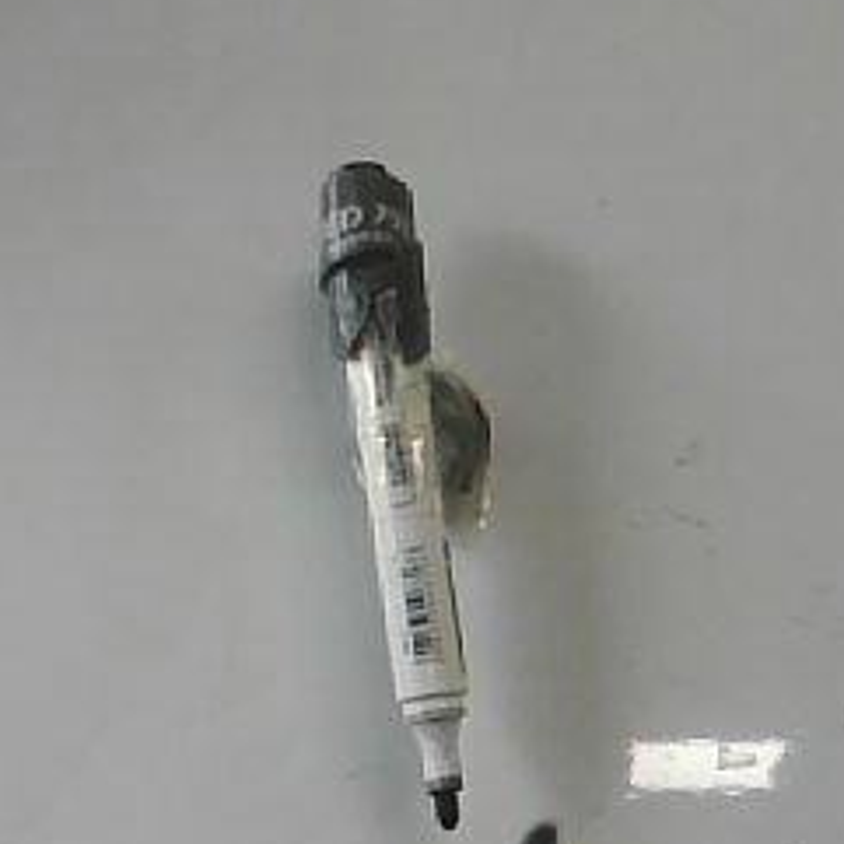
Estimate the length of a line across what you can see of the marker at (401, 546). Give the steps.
Physical span ≈ 12.1 cm
Endpoints: (359, 162), (429, 792)
Span in the image = √((429 − 359)² + (792 − 162)²) = 634 px
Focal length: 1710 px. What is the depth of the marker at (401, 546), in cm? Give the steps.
Distance from the camera = focal length × physical span ÷ span in the image = 1710 × 12.1 ÷ 634 = 32.6 cm
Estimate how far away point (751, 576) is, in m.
0.367
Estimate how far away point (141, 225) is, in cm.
38.1
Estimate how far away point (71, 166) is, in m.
0.383
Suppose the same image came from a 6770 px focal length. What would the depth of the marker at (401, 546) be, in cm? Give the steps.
Distance from the camera = focal length × physical span ÷ span in the image = 6770 × 12.1 ÷ 634 = 129.2 cm
